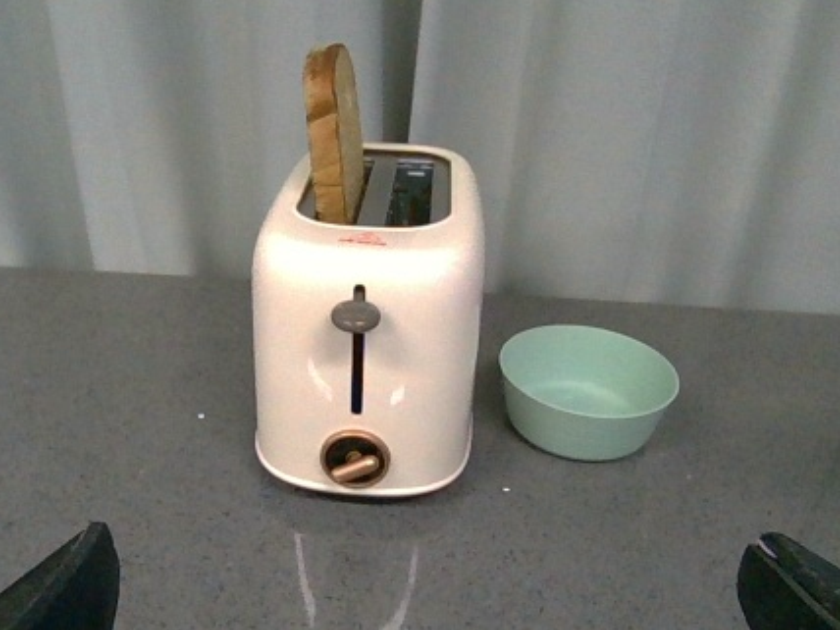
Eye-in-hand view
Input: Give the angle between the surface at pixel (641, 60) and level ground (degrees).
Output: 87
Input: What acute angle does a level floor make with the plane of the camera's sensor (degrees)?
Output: 64
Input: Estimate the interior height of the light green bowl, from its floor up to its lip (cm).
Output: 4
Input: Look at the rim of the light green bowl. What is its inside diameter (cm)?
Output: 11
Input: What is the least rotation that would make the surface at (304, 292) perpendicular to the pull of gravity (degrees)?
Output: 79
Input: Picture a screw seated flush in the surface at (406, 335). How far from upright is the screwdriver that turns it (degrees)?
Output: 89
